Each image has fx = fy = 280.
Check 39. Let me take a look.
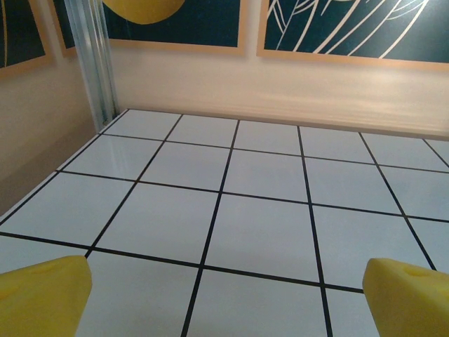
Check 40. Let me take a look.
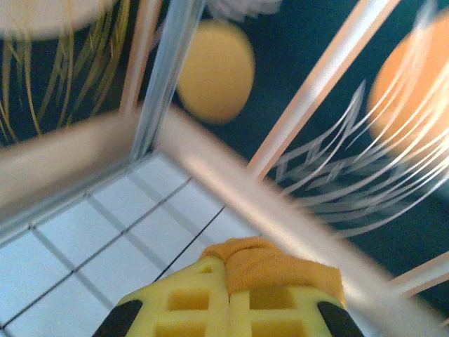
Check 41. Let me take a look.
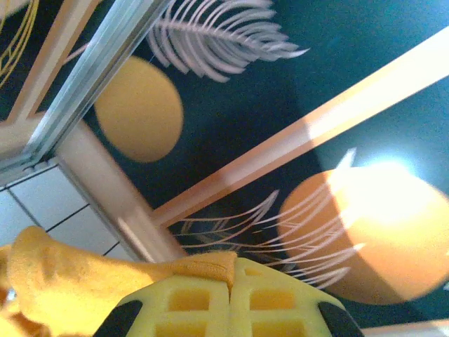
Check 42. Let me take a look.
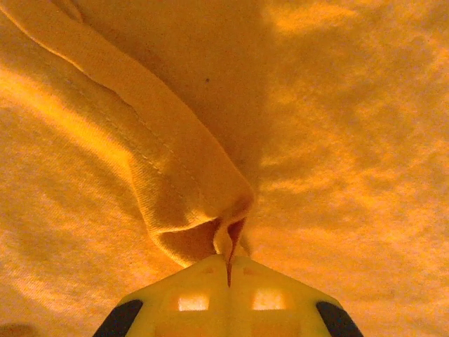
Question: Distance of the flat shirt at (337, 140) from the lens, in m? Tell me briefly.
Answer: About 0.107 m from the camera.

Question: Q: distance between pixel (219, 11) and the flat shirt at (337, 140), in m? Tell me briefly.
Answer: Best guess: 0.063 m.

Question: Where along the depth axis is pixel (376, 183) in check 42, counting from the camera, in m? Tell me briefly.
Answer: It's about 0.117 m away.

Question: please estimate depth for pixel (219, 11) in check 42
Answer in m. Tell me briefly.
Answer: Maybe 0.087 m.

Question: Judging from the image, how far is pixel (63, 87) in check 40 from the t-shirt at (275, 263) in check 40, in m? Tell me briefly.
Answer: Close to 0.427 m.

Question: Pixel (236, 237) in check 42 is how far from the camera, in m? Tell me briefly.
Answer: Somewhere near 0.098 m.

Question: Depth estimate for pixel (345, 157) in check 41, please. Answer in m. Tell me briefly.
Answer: The depth is 0.349 m.

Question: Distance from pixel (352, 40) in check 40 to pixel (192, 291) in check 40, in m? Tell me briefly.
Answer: roughly 0.427 m

